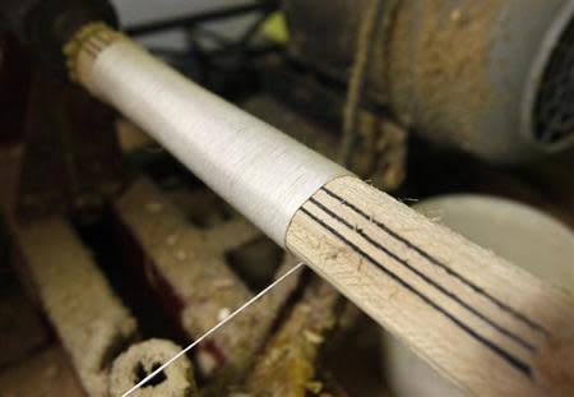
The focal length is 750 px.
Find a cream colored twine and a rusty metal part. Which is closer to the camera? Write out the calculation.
Cream colored twine: at (212, 138), depth: about 39.9 cm
Rusty metal part: at (199, 277), depth: about 54.9 cm
Compare the depths: 39.9 < 54.9
Closer to the camera: cream colored twine
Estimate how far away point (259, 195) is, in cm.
37.3
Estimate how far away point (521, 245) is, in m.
0.588
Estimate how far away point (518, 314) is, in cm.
30.7
